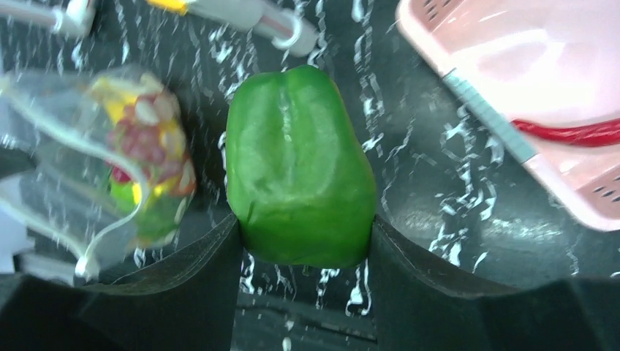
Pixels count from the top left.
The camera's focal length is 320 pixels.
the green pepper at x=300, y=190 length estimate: 3 inches.
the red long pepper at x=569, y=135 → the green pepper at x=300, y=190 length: 10 inches.
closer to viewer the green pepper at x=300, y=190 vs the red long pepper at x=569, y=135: The green pepper.
